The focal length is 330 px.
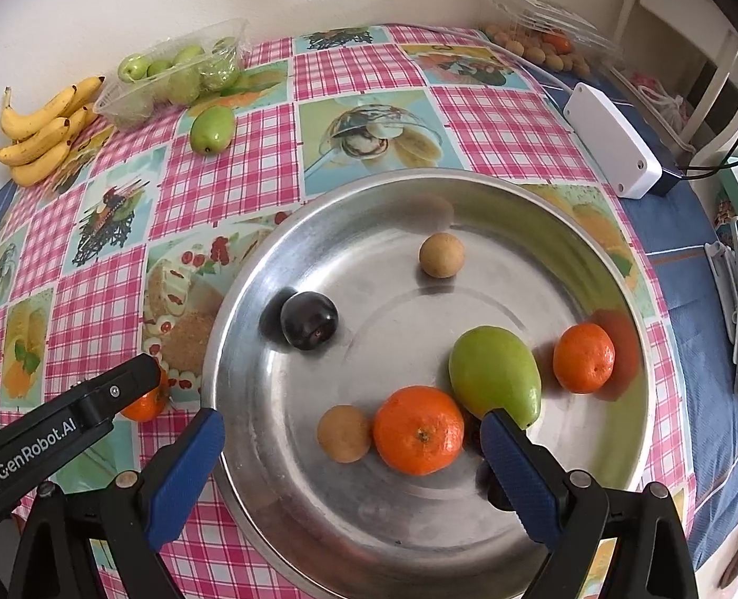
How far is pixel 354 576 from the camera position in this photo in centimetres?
10.7

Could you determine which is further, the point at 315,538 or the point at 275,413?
the point at 275,413

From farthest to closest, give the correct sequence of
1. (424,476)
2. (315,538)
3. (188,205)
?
(188,205) → (424,476) → (315,538)

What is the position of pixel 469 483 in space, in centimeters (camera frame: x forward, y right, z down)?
(13.9, 5.2, 9.2)

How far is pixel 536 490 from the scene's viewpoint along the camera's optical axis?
0.217ft

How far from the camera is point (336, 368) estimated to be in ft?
0.538

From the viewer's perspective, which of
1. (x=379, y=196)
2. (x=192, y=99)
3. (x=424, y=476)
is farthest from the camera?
(x=192, y=99)

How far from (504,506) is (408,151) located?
0.760 feet

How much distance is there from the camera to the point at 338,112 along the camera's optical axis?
241mm

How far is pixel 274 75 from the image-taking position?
0.909 feet

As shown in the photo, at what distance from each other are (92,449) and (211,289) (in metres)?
0.148

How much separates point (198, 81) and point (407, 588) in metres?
0.434

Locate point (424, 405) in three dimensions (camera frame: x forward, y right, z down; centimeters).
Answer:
(12.6, 2.3, 4.3)

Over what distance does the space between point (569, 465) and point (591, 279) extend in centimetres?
10.6

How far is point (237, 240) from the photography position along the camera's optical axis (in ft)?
0.641

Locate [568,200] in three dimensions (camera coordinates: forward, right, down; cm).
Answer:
(20.3, 15.1, -7.7)

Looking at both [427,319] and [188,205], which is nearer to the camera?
[427,319]

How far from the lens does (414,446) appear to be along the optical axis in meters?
0.119

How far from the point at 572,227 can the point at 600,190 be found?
0.106 metres

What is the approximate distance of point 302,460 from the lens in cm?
14.5

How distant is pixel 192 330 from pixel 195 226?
0.257 ft

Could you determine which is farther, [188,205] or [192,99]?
[192,99]

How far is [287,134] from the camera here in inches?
9.17
